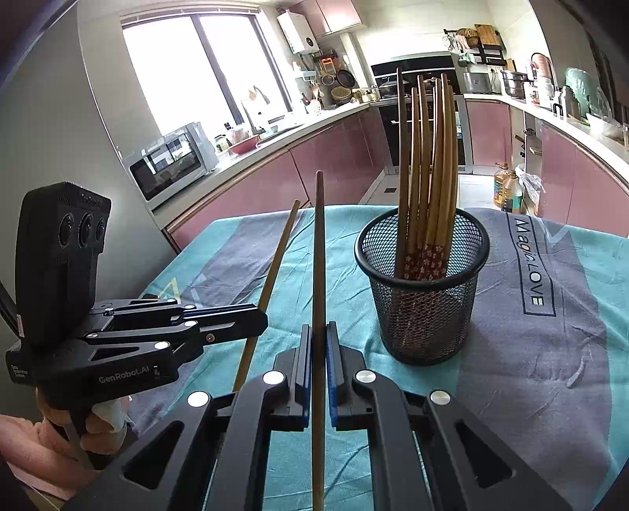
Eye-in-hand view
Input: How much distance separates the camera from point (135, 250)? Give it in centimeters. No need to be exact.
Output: about 49 cm
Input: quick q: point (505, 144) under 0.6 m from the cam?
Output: no
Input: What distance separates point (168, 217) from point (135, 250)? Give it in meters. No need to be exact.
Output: about 0.18 m
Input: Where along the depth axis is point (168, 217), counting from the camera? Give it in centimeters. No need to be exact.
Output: about 63 cm
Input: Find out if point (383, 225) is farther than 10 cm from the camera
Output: yes
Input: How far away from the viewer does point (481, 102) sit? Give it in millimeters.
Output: about 1230 mm
